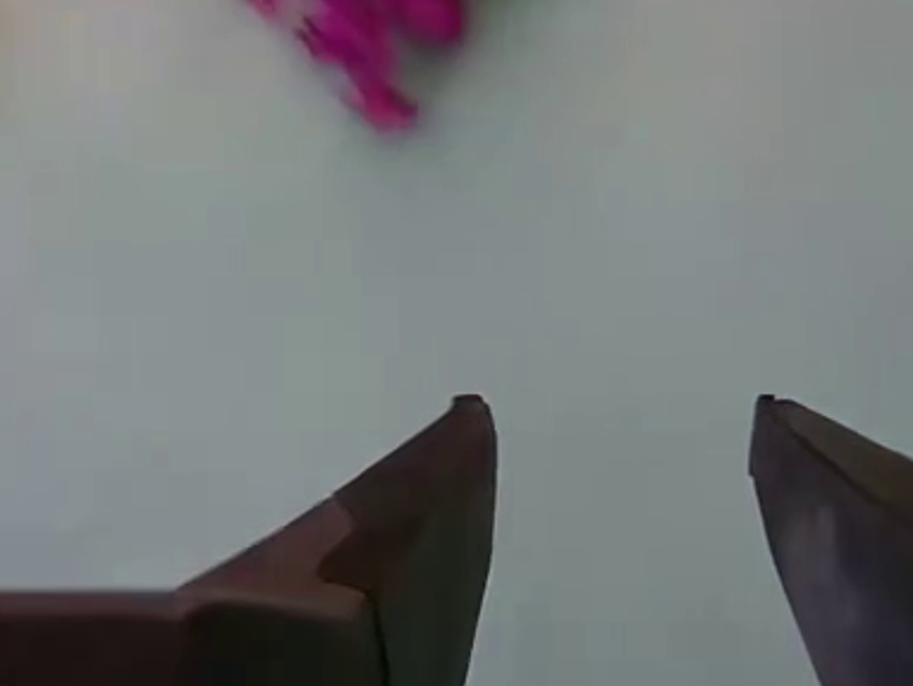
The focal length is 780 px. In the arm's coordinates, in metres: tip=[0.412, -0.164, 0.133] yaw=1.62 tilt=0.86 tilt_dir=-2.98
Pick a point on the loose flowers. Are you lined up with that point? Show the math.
Loose flowers: at (362, 3)
Going straight down, the gripper lands at: (655, 576)
Error right in the picture ≈ -0.098 m
Error up in the picture ≈ 0.206 m
Picture right, in the arm's axes = (cos(yaw), sin(yaw)) = (cos(1.62), sin(1.62)) = (-0.049, 0.999)
Picture up, in the arm's axes = (-sin(yaw), cos(yaw)) = (-0.999, -0.049)
Move = error right × picture right + error up × picture up = -0.098 × (-0.049, 0.999) + 0.206 × (-0.999, -0.049) = (-0.201, -0.108) m
Goal = tip + move = (0.412, -0.164) + (-0.201, -0.108) = (0.211, -0.272) m
Distance to move = √((-0.201)² + (-0.108)²) = 0.228 m
Lined up (within 0.02 m)? 0.228 ≥ 0.02, so no
